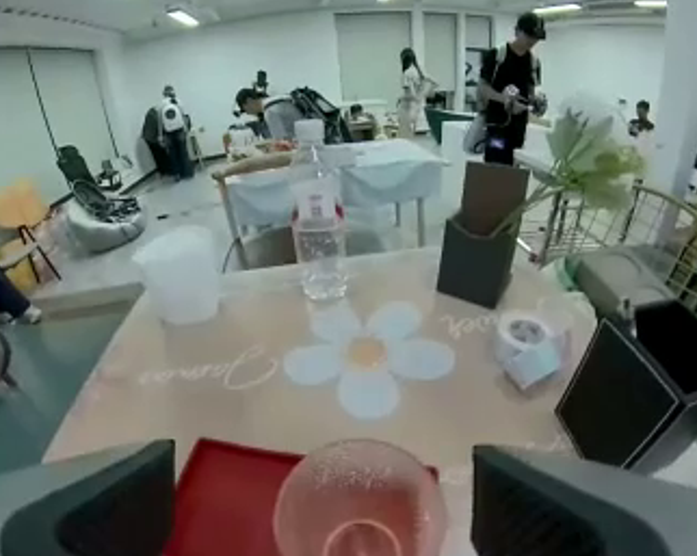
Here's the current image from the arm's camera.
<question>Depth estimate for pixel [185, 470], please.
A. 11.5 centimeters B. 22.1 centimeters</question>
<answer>B</answer>
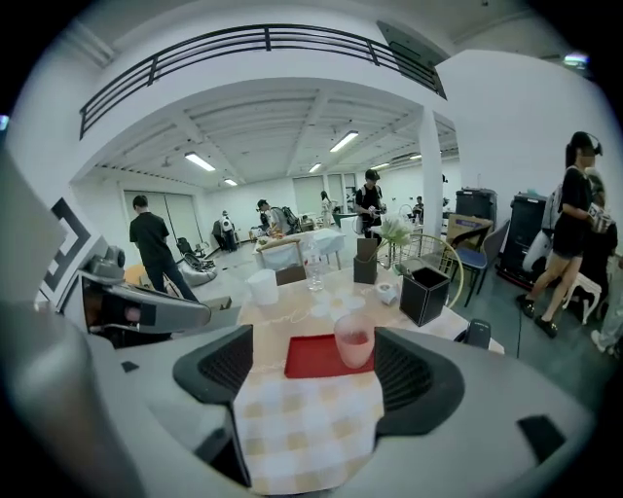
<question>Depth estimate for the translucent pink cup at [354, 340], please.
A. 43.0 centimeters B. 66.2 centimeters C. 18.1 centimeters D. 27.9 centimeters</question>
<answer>D</answer>
